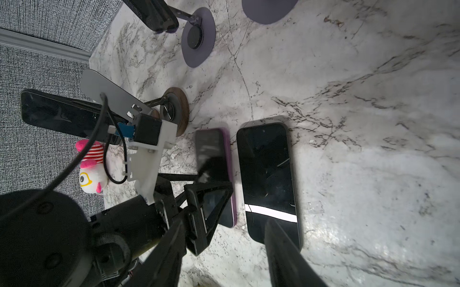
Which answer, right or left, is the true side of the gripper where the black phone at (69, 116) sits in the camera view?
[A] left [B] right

A

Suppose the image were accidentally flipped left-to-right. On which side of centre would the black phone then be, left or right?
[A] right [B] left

A

